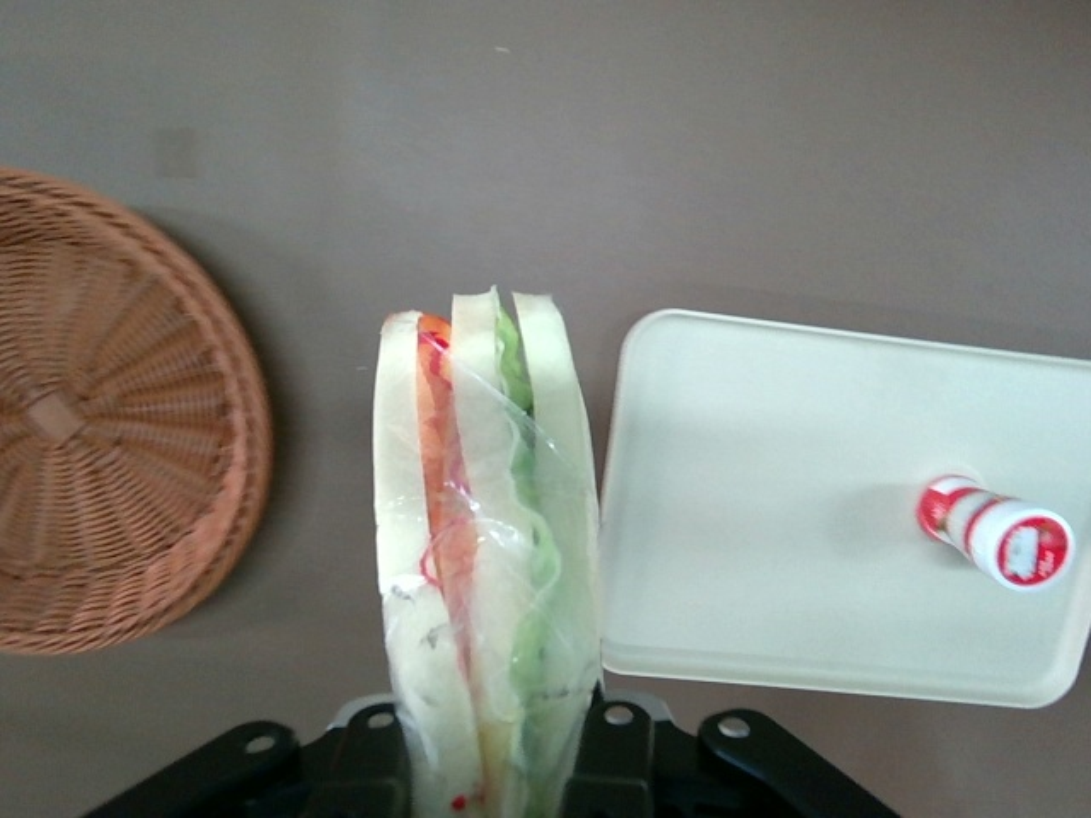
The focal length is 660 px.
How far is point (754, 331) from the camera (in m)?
0.449
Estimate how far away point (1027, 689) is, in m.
0.511
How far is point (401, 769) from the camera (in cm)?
10.1
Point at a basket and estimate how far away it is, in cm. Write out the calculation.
Position in the image: (138, 442)
Endpoints: (135, 215), (135, 636)
Size in pixels = 636 - 215 = 421 px
True size ≈ 25.7 cm
Distance = focal length × true size / size in pixels = 660 × 25.7 / 421 = 40.3 cm
